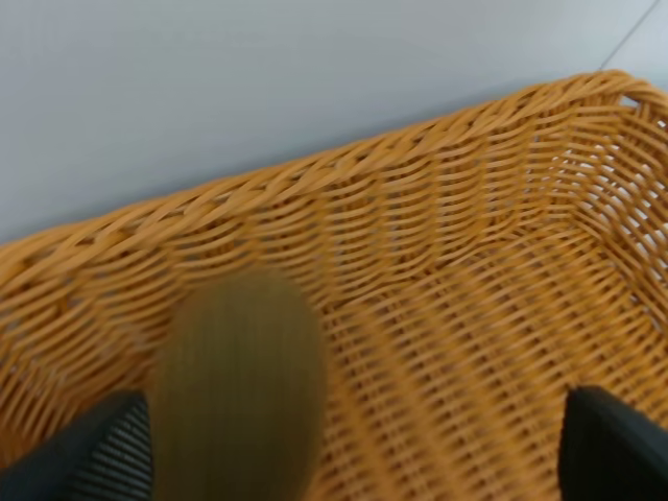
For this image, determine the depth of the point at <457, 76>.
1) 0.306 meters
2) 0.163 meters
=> 1
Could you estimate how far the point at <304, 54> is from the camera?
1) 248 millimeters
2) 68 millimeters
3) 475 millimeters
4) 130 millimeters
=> 1
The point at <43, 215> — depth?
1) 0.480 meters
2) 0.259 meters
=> 2
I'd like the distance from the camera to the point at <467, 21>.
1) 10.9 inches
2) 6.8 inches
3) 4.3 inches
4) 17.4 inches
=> 1
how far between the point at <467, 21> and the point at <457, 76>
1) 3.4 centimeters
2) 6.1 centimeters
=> 1
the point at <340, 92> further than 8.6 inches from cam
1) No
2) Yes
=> 2
